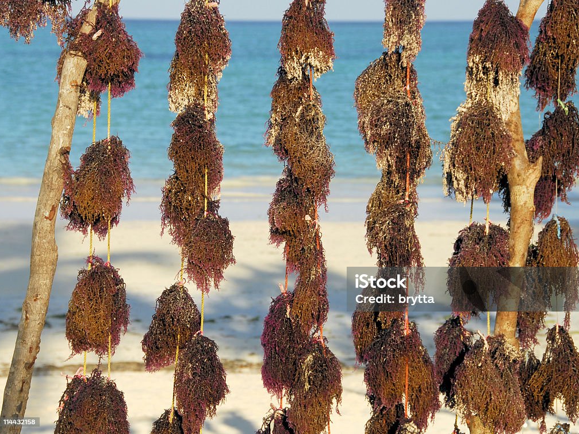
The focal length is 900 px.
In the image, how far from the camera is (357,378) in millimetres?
8047

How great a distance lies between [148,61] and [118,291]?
4657 centimetres

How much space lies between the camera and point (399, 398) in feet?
13.7

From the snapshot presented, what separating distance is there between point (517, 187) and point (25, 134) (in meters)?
23.9

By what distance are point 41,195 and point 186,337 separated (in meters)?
0.97

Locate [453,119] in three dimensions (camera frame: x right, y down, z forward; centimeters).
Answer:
(77, -46, 426)

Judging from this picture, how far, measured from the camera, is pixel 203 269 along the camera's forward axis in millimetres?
4094

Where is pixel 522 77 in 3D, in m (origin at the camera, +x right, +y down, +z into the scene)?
(1.15, -0.69, 4.47)

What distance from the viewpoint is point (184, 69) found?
4.11 m

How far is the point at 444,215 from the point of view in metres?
15.7

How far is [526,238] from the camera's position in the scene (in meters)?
4.38

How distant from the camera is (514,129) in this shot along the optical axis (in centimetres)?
430

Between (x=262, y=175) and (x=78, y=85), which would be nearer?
(x=78, y=85)

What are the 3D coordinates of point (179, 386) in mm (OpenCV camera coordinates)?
(-509, 782, 4156)

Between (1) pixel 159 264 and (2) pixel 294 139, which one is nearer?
(2) pixel 294 139

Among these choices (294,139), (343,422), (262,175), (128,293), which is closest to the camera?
(294,139)

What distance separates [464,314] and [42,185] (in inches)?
83.3

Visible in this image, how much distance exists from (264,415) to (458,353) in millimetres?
3088

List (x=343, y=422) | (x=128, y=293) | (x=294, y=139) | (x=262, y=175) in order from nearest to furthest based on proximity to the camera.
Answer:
(x=294, y=139) < (x=343, y=422) < (x=128, y=293) < (x=262, y=175)

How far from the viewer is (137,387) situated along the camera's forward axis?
25.2 feet

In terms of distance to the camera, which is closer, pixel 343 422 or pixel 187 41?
pixel 187 41

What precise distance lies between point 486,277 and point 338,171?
17.6 metres

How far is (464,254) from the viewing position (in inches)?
166
